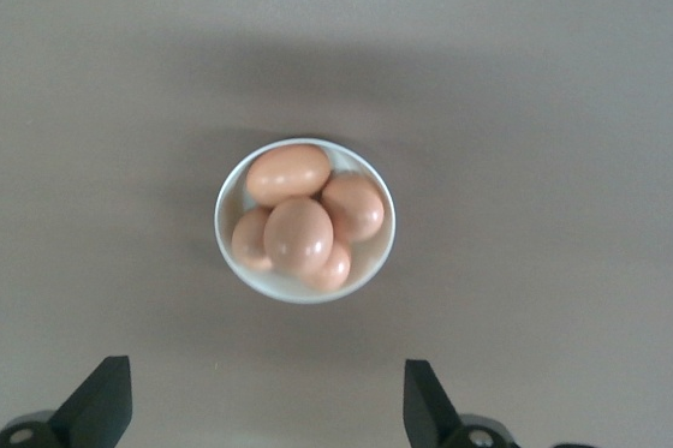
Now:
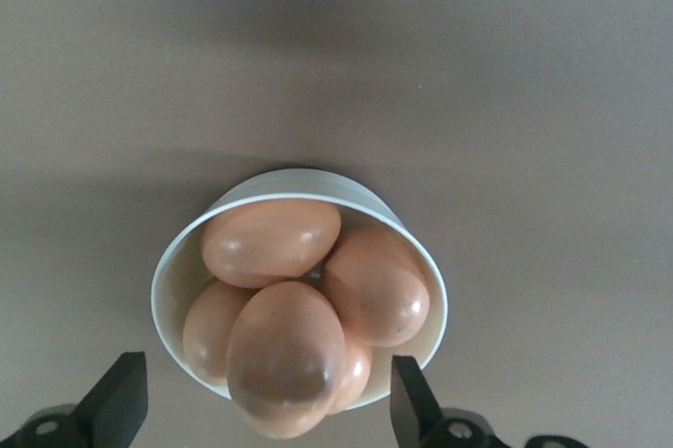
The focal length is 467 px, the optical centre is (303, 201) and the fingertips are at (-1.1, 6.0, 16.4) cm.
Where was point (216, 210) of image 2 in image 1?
[258, 152]
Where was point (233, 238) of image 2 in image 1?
[266, 171]
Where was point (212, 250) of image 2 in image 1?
[253, 180]
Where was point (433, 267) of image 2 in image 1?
[387, 193]
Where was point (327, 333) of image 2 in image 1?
[323, 225]
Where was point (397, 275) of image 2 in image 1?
[365, 195]
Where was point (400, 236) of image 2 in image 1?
[368, 176]
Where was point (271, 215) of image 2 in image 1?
[289, 157]
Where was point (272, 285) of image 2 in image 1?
[290, 199]
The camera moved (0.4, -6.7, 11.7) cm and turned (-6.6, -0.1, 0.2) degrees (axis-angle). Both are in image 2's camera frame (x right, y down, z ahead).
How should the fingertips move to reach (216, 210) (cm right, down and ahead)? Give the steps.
Same point in image 1: (258, 152)
Lens distortion: small
Corrected for the turn = (258, 152) rotated by (6.6, 0.1, -0.2) degrees = (258, 97)
Shift in y = 97 - 210 = -113 px
Pixels from centre = 97 - 201 = -104 px
Depth = (focal length · move down - pixels from centre · move ahead) / shift = (467 · (-6.7) - (-104) · 11.7) / (-113) = (-3128.9 - (-1216.8)) / (-113) = -1912.1 / (-113) = 16.9 cm
Right of the camera = (x - centre x) · depth / focal length = (216 - 303) · 16.9 / 467 = -3.1 cm
Down from the camera = (y - centre y) · depth / focal length = (210 - 201) · 16.9 / 467 = 0.3 cm
Offset = (right, down, depth) - fingertips = (-3.1, 0.3, 16.9) - (-1.1, 6.0, 16.4) = (-2.0, -5.7, 0.5) cm
Would the fingertips close on that exact spot? no
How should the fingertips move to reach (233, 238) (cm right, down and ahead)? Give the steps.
Same point in image 1: (266, 171)
Lens distortion: small
Corrected for the turn = (266, 171) rotated by (6.6, 0.1, -0.2) degrees = (266, 116)
Shift in y = 116 - 238 = -122 px
Pixels from centre = 116 - 201 = -85 px
Depth = (focal length · move down - pixels from centre · move ahead) / shift = (467 · (-6.7) - (-85) · 11.7) / (-122) = (-3128.9 - (-994.5)) / (-122) = -2134.4 / (-122) = 17.5 cm
Right of the camera = (x - centre x) · depth / focal length = (233 - 303) · 17.5 / 467 = -2.6 cm
Down from the camera = (y - centre y) · depth / focal length = (238 - 201) · 17.5 / 467 = 1.4 cm
Offset = (right, down, depth) - fingertips = (-2.6, 1.4, 17.5) - (-1.1, 6.0, 16.4) = (-1.5, -4.6, 1.1) cm
Would the fingertips close on that exact spot? no
